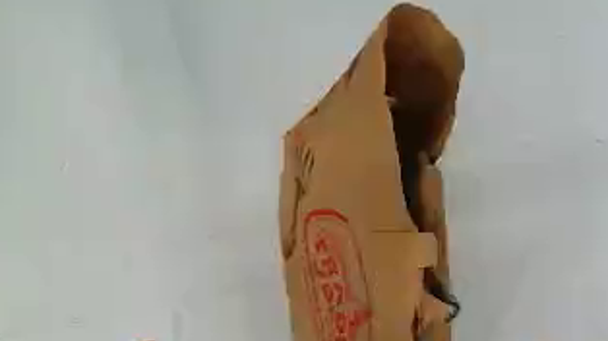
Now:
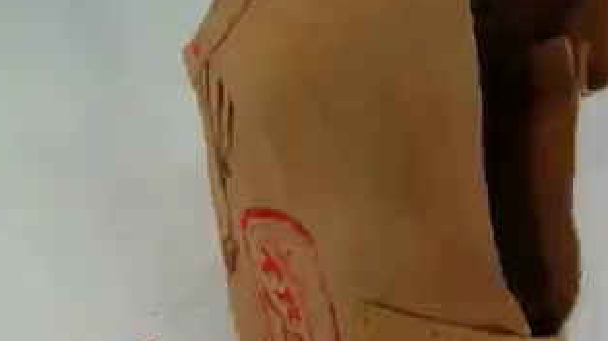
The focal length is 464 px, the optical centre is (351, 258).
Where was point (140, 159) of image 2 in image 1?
[228, 188]
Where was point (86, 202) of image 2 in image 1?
[191, 215]
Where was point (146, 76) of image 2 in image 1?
[235, 136]
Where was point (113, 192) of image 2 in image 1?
[210, 209]
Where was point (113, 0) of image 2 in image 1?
[217, 91]
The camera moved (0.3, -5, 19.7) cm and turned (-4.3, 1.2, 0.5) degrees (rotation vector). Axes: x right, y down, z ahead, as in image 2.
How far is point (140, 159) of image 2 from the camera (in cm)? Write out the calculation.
Same point in image 1: (228, 188)
Lens distortion: small
With the camera's turn undone = (228, 188) rotated by (4.3, -1.2, -0.5) degrees = (215, 153)
Shift in x = 215 - 140 = 75 px
Pixels from centre = 215 - 351 = -136 px
Depth = (focal length * move right - pixels from centre * move ahead) / shift = (464 * 0.3 - (-136) * 19.7) / 75 = (139.2 - (-2679.2)) / 75 = 2818.4 / 75 = 37.6 cm
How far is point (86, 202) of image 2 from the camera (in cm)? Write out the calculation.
Same point in image 1: (191, 215)
Lens distortion: small
With the camera's turn undone = (191, 215) rotated by (4.3, -1.2, -0.5) degrees = (178, 181)
Shift in x = 178 - 86 = 92 px
Pixels from centre = 178 - 351 = -173 px
Depth = (focal length * move right - pixels from centre * move ahead) / shift = (464 * 0.3 - (-173) * 19.7) / 92 = (139.2 - (-3408.1)) / 92 = 3547.3 / 92 = 38.6 cm
